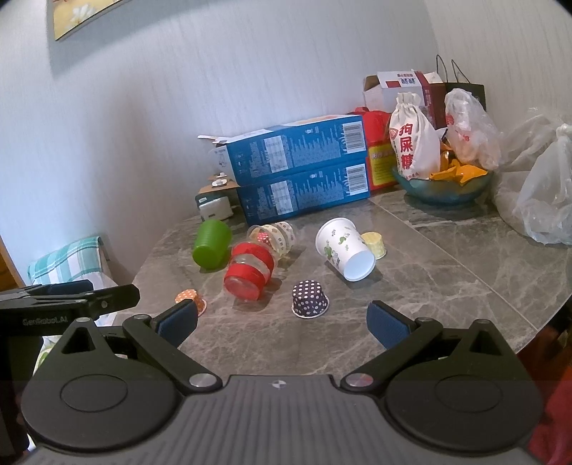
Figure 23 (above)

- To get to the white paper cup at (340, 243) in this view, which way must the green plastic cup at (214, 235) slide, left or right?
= right
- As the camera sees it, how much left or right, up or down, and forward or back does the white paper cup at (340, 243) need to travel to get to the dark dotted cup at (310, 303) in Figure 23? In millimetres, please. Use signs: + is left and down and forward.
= +45, +72, -41
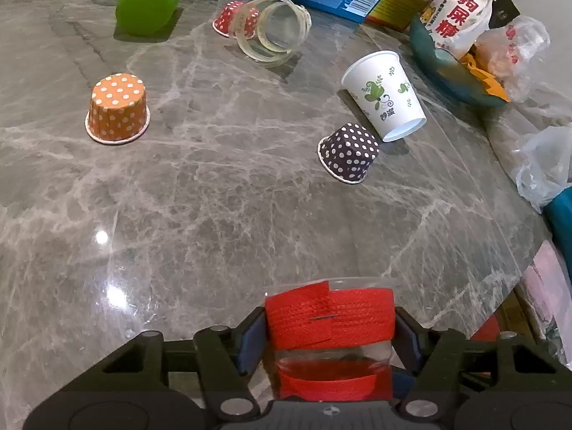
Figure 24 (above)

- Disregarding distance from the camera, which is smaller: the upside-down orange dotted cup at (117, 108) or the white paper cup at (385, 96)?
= upside-down orange dotted cup
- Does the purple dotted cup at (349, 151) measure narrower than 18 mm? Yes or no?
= No.
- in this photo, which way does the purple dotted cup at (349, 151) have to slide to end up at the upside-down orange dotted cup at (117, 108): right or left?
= left
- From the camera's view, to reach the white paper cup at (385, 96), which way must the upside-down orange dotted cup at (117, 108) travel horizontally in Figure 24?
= right
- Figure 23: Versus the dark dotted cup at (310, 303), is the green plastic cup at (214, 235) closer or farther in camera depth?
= farther
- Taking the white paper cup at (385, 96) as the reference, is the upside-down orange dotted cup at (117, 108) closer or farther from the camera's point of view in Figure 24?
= closer
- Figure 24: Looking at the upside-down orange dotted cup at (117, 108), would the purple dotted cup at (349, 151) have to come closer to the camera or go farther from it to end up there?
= closer
